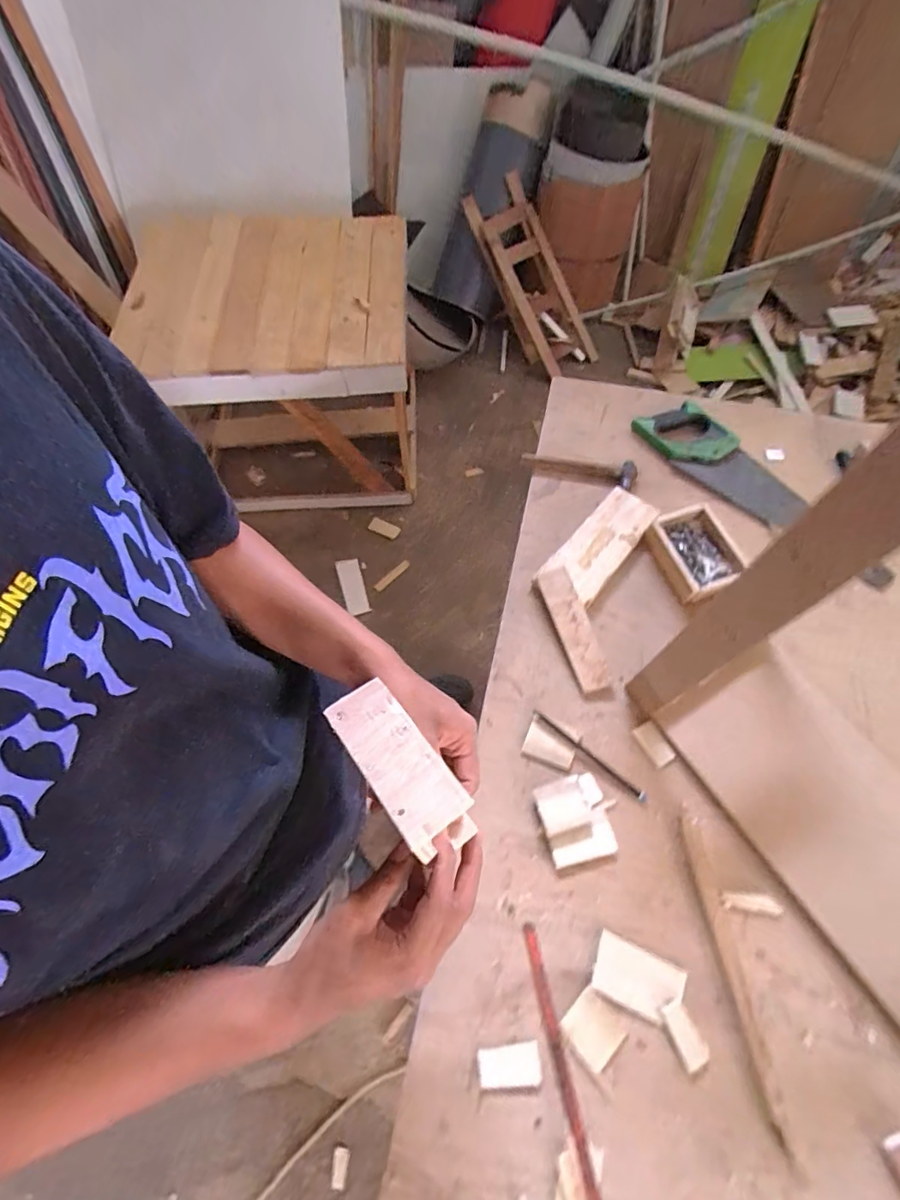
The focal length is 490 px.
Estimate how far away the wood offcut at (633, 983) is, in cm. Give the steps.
Edge pixels: (595, 957), (681, 1001)
Physical span ≈ 10.3 cm
Apparent span = √((681 − 595)² + (1001 − 957)²) = 97 px
Depth = focal length × physical span / apparent span = 490 × 10.3 / 97 = 52.0 cm
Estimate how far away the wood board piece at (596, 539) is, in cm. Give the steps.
Edge pixels: (652, 506), (578, 601)
Physical span ≈ 18.1 cm
Apparent span = √((652 − 578)² + (601 − 506)²) = 120 px
Depth = focal length × physical span / apparent span = 490 × 18.1 / 120 = 73.9 cm
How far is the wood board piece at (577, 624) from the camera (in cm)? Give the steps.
Edge pixels: (548, 569), (602, 696)
Physical span ≈ 19.0 cm
Apparent span = √((602 − 548)² + (696 − 569)²) = 138 px
Depth = focal length × physical span / apparent span = 490 × 19.0 / 138 = 67.5 cm
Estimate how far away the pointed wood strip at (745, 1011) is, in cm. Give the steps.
Edge pixels: (682, 807), (794, 1168)
Physical span ≈ 40.5 cm
Apparent span = √((794 − 682)² + (1168 − 807)²) = 378 px
Depth = focal length × physical span / apparent span = 490 × 40.5 / 378 = 52.5 cm
